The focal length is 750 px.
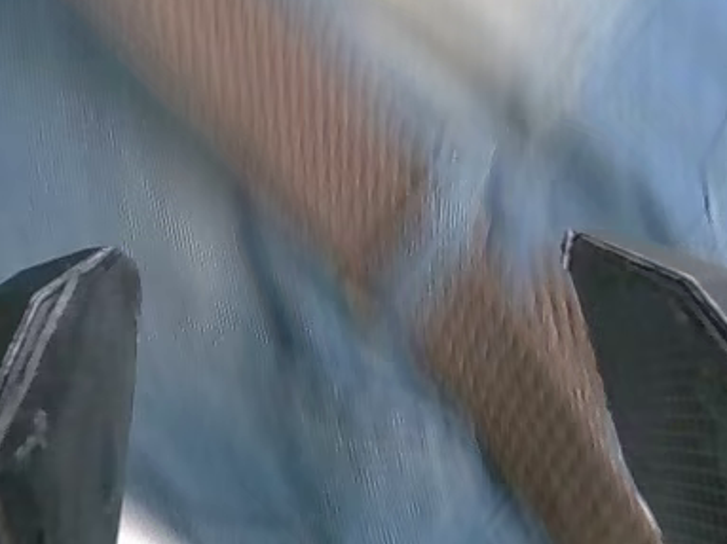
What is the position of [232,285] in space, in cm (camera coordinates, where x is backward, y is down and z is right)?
(-15.8, 0.3, -2.8)

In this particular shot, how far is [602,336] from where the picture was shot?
0.094m

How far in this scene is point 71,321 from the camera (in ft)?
0.237

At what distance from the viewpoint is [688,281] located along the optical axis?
7.8cm

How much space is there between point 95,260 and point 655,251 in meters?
0.063

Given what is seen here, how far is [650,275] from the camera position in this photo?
0.082m

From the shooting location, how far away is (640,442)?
0.289ft

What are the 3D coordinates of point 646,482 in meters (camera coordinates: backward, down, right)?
(-0.088, 0.023, 0.031)

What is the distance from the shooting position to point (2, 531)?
0.196 ft

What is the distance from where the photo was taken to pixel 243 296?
0.158m

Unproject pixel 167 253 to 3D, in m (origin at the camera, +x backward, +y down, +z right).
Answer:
(-0.159, -0.004, -0.042)

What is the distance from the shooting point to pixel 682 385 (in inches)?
3.06

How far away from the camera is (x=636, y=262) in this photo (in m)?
0.085
